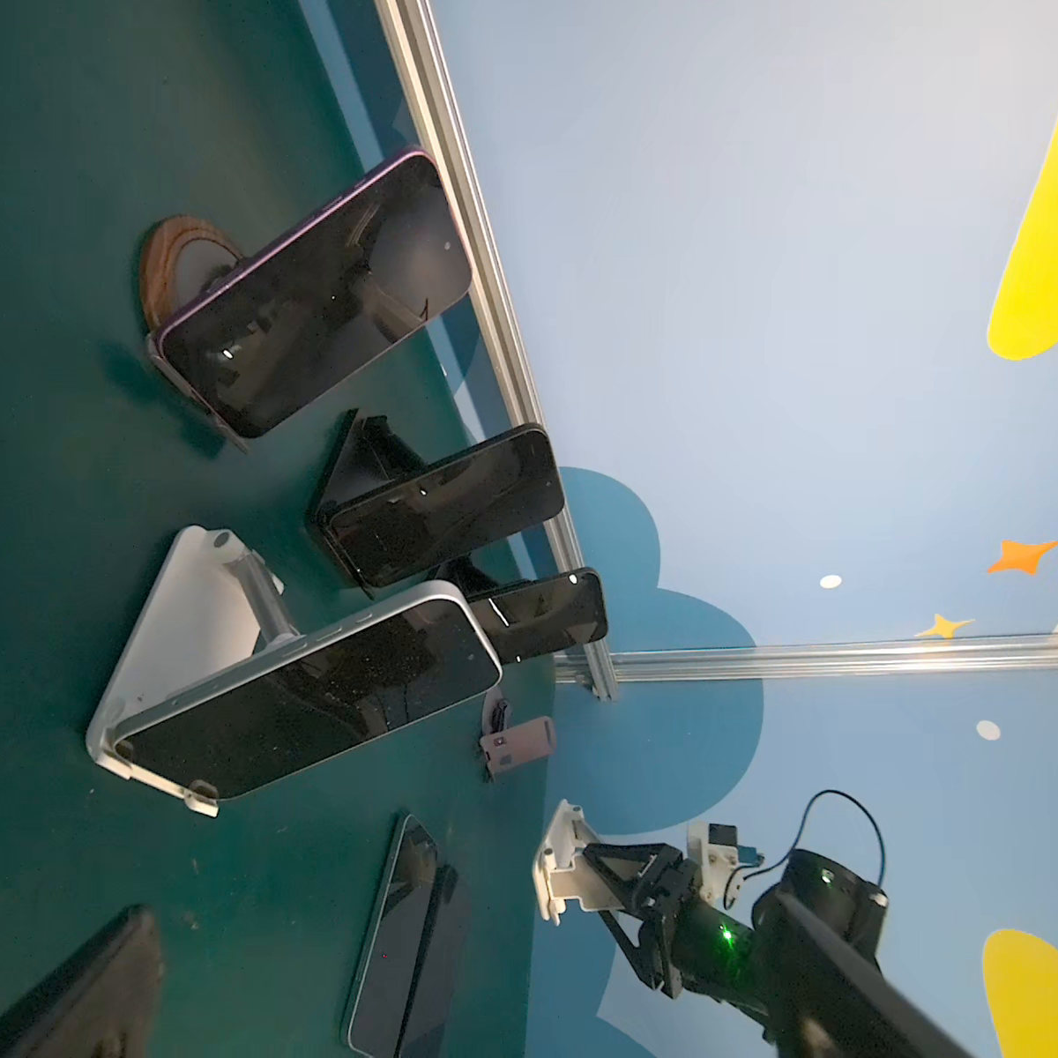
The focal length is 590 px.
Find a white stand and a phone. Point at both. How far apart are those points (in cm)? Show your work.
White stand: at (198, 629), depth ≈ 27.5 cm
Phone: at (368, 270), depth ≈ 26.4 cm
Gap across the image ≈ 17.2 cm
Depth gap = 27.5 - 26.4 = 1.1 cm
Total distance = √(gap across the image² + depth gap²) = √(17.2² + 1.1²) = 17.2 cm
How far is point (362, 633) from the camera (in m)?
0.213
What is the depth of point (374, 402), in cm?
45.4
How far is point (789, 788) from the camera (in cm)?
79.2
